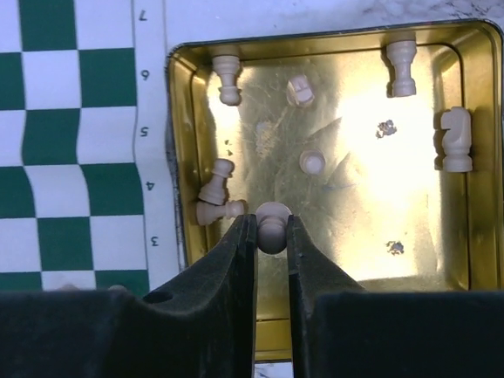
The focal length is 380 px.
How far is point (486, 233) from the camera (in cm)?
21.2
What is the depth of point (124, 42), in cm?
23.9
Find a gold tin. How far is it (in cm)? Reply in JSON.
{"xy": [403, 220], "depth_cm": 24.3}
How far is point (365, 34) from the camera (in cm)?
19.5
